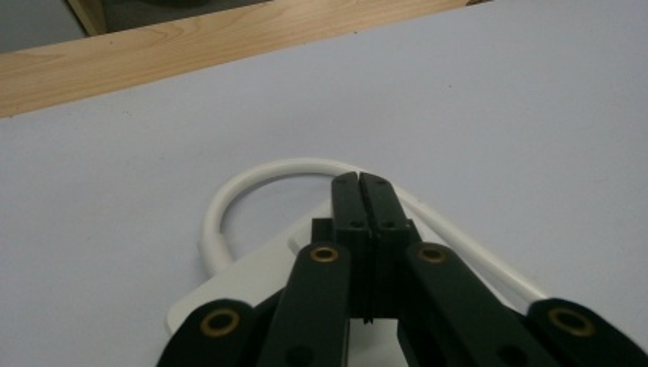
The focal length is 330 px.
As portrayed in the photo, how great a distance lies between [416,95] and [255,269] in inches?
5.39

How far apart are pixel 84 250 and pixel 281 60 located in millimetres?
143

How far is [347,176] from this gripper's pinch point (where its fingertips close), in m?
0.01

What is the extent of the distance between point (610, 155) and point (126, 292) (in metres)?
0.23

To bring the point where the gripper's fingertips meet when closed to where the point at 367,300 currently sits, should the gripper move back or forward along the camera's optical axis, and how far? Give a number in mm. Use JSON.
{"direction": "back", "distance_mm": 32}

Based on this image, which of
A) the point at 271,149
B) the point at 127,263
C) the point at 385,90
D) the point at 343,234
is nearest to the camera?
the point at 343,234

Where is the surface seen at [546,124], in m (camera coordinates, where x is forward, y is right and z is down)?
(0.180, 0.121, -0.032)

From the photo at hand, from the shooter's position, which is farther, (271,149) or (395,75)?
(395,75)

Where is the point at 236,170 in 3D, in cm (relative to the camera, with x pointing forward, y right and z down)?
(15.7, -4.2, -0.6)

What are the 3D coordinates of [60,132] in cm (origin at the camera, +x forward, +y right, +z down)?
(16.7, -13.4, -2.6)

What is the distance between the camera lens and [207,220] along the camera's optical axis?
12.9 cm

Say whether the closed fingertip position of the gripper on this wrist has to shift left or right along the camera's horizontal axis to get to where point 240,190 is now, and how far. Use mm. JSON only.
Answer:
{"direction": "left", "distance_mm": 46}

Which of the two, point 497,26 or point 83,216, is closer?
point 83,216

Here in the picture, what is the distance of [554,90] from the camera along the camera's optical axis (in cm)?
19.6

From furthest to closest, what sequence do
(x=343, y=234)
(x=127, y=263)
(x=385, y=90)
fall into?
1. (x=385, y=90)
2. (x=127, y=263)
3. (x=343, y=234)

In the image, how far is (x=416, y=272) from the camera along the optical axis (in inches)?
2.63

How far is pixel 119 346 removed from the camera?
11.4 cm

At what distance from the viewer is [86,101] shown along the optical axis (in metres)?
0.18

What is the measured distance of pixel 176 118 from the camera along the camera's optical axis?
0.572 feet

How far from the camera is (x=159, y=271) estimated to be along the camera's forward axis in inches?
5.09

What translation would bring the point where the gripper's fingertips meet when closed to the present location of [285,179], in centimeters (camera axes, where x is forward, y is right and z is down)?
(4.1, -2.8, -0.9)

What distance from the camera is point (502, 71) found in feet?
0.67

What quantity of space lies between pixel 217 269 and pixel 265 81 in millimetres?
116

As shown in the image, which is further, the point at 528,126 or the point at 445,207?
the point at 528,126

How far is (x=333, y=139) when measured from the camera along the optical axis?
16.9cm

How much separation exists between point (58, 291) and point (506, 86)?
242mm
